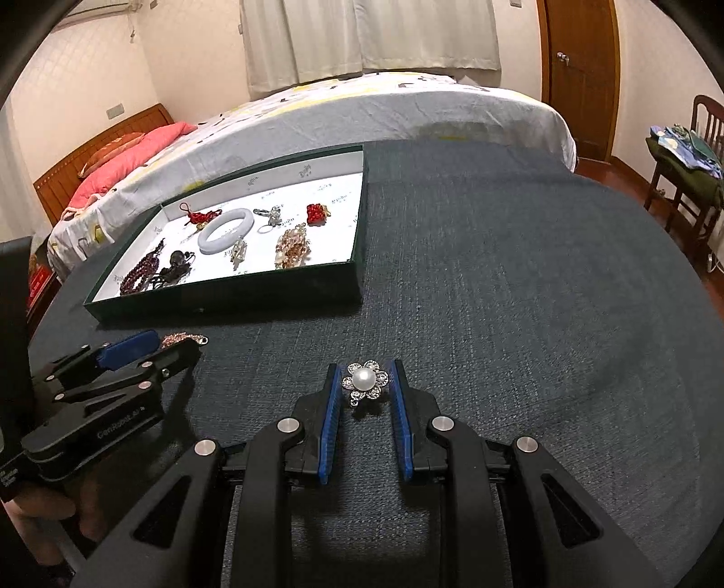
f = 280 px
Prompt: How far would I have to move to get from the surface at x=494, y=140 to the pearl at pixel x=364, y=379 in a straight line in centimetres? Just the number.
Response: 52.0

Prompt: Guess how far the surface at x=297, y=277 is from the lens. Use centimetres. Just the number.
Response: 15.7

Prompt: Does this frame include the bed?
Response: Yes

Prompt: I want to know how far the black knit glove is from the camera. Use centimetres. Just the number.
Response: No black knit glove in view

